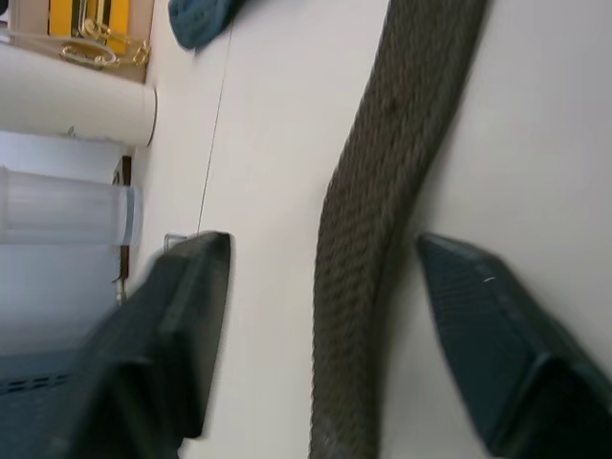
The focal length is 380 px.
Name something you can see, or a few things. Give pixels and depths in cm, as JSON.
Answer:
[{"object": "strap", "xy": [382, 191], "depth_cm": 8.9}]

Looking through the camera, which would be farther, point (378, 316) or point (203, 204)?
point (203, 204)

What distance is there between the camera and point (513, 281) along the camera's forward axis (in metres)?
0.07

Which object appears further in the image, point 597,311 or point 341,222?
point 341,222

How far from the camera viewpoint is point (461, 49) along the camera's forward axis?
0.280ft

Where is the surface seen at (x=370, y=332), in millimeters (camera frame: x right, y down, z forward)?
(16, 25, 92)

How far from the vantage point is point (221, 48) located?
248 millimetres

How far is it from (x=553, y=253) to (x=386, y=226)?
34 mm

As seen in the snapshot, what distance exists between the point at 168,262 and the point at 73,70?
1.322 ft

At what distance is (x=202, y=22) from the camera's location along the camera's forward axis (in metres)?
0.24

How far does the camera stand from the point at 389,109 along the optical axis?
9.1 centimetres

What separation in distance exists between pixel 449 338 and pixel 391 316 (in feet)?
0.06

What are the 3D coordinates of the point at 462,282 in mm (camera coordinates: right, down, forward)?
(31, 11, 73)

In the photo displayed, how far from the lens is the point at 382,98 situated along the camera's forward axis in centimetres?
9.2

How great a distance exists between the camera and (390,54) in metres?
0.09

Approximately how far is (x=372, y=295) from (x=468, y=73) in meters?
0.06

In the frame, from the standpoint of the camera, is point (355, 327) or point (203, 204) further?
point (203, 204)

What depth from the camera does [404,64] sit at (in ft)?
0.29
